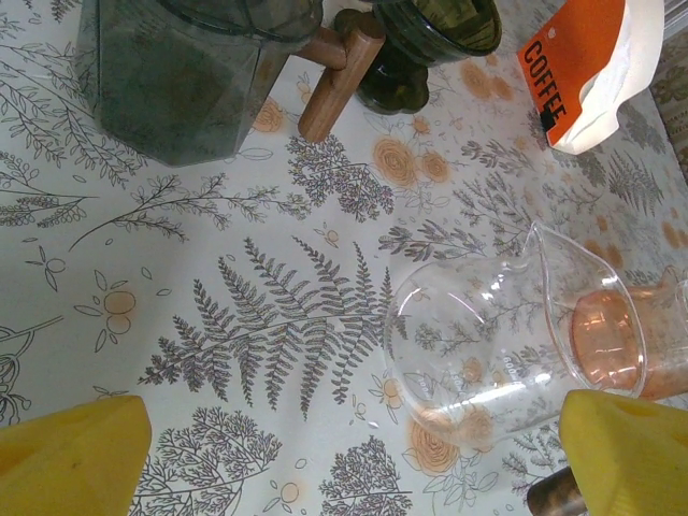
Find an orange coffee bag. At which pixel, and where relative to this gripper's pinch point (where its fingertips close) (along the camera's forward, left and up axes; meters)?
(570, 59), offset (0.331, -0.226, 0.238)

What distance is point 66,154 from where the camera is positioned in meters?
0.198

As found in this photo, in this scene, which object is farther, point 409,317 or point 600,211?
point 600,211

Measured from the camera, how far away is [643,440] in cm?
6.8

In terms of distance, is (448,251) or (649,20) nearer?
(448,251)

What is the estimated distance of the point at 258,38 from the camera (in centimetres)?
15.5

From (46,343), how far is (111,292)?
3.2cm

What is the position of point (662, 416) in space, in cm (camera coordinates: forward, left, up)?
(7.4, -5.7, -2.8)

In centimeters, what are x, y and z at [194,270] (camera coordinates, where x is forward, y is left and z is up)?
(21.3, 7.8, -0.6)

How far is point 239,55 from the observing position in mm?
162

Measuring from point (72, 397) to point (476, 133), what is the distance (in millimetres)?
364

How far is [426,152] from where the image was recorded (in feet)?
1.121

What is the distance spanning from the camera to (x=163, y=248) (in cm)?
20.9

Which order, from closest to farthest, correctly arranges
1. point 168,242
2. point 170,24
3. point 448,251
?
1. point 170,24
2. point 168,242
3. point 448,251

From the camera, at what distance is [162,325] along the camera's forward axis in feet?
0.647

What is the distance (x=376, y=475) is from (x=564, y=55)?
440mm

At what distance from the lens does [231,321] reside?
215 millimetres

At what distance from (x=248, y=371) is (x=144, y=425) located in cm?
12.0
